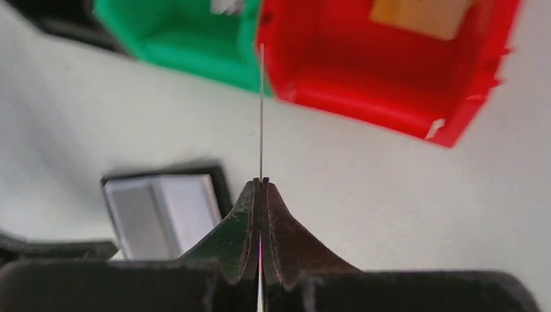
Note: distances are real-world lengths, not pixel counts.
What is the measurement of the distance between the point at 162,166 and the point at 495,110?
285 mm

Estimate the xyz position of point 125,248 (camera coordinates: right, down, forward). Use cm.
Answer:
(-16.1, 9.8, 40.2)

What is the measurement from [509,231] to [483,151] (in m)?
0.060

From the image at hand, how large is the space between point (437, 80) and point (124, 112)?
281 mm

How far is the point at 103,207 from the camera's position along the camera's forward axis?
0.423 metres

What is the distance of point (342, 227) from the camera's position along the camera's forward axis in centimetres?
31.5

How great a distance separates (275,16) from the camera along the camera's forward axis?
0.206 meters

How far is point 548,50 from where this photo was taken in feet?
0.744

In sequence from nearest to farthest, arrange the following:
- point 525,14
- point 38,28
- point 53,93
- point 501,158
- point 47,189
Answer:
1. point 525,14
2. point 501,158
3. point 38,28
4. point 53,93
5. point 47,189

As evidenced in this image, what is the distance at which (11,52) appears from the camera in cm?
40.8

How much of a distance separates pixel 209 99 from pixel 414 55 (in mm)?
167

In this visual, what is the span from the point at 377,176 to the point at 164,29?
0.201 m

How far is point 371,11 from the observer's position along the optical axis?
10.10 inches

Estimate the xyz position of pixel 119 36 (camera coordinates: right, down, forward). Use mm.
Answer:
(-114, -87, 271)

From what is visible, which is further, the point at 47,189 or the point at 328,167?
the point at 47,189

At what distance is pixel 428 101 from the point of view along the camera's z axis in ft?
0.745

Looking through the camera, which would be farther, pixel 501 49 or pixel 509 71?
pixel 509 71

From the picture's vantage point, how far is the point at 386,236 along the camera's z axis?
30.2 cm

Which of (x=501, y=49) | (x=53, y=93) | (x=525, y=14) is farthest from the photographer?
(x=53, y=93)

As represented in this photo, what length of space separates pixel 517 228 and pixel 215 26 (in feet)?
0.862

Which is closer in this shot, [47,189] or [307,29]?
[307,29]

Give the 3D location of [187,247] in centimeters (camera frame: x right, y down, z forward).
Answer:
(-8.7, 9.0, 37.5)

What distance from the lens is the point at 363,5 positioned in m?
0.257
